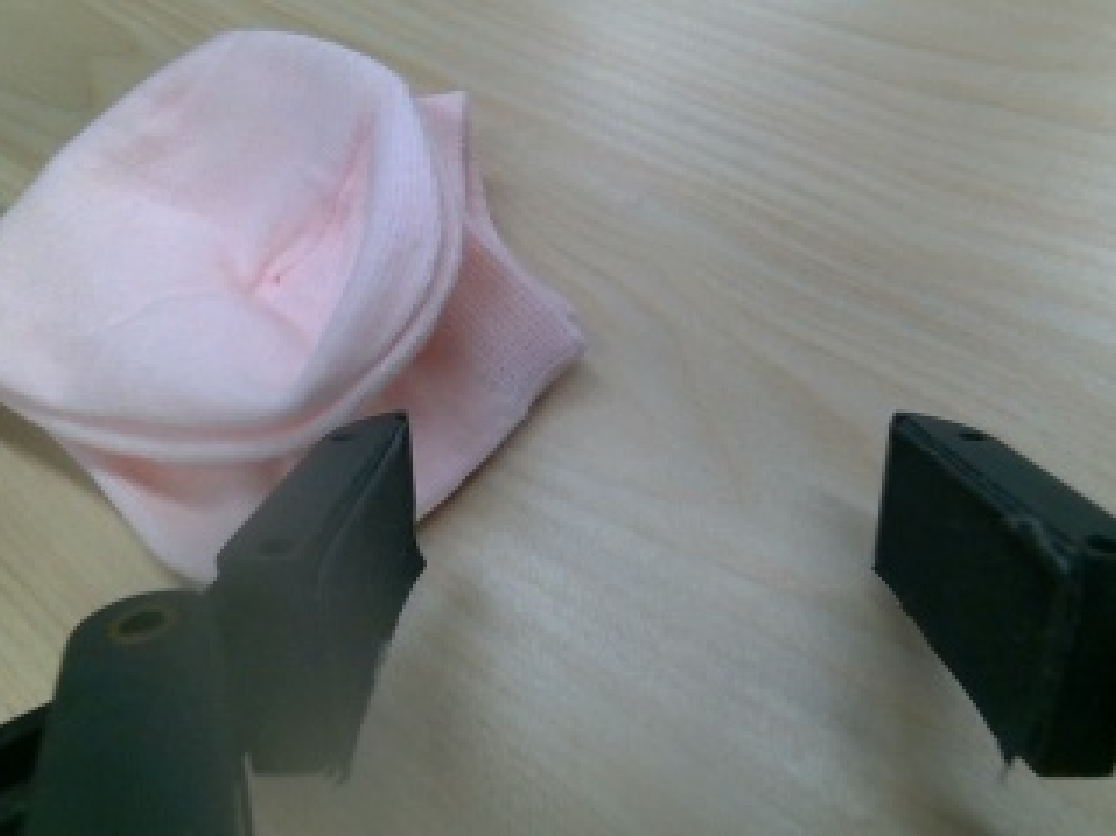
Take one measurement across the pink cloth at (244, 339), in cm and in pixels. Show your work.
Actual size ≈ 9.5 cm
Endpoints: (110, 494), (457, 96)
Apparent size = sqrt((457 - 110)^2 + (494 - 96)^2) = 528 px
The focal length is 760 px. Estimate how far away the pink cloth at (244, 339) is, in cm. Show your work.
Distance = focal length * actual size / apparent size = 760 * 9.5 / 528 = 13.7 cm
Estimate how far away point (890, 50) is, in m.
0.171
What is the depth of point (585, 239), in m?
0.148
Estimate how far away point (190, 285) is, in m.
0.121
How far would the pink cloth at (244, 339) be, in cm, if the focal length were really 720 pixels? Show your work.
Distance = focal length * actual size / apparent size = 720 * 9.5 / 528 = 13.0 cm
